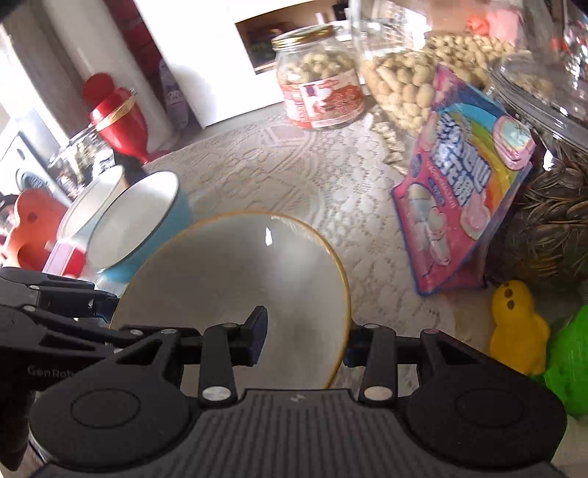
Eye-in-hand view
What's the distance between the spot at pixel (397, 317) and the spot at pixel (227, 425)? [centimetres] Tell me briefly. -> I'd say 16.7 centimetres.
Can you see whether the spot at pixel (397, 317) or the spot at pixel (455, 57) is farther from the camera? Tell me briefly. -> The spot at pixel (455, 57).
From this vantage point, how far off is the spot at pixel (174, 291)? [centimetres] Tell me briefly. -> Maybe 15.9 centimetres.
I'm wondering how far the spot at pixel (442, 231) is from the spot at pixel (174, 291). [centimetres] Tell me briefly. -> I'd say 18.6 centimetres.
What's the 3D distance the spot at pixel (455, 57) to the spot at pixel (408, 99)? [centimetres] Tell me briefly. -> Best guess: 13.4 centimetres.
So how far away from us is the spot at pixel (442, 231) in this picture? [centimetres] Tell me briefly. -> It's roughly 17.6 centimetres from the lens.
